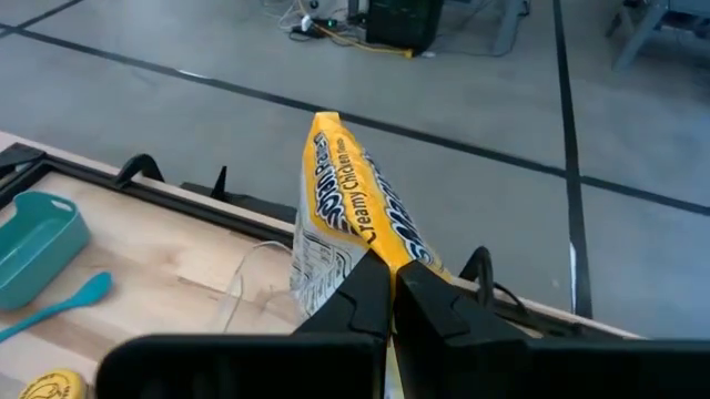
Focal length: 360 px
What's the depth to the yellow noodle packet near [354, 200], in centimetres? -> 11.6 centimetres
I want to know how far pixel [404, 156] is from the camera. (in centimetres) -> 197.7 centimetres
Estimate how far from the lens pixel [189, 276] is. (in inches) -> 20.2 inches
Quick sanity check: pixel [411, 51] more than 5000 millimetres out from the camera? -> no
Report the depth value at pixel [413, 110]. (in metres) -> 2.261 metres
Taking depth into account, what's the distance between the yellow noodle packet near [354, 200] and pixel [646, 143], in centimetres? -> 279.1 centimetres
